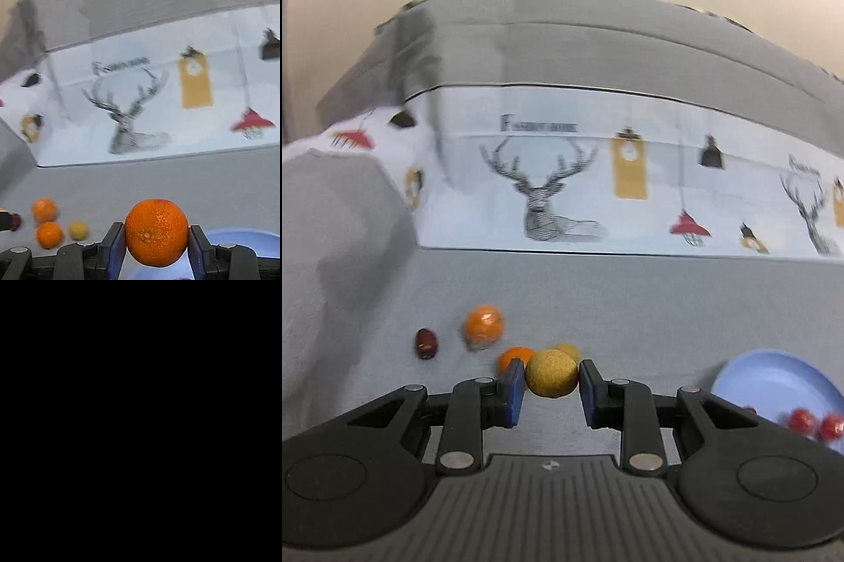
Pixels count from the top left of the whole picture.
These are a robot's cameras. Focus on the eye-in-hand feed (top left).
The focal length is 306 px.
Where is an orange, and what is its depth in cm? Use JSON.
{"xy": [156, 231], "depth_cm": 13.1}
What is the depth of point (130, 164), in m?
0.541
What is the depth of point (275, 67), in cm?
53.5
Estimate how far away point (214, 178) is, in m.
0.444
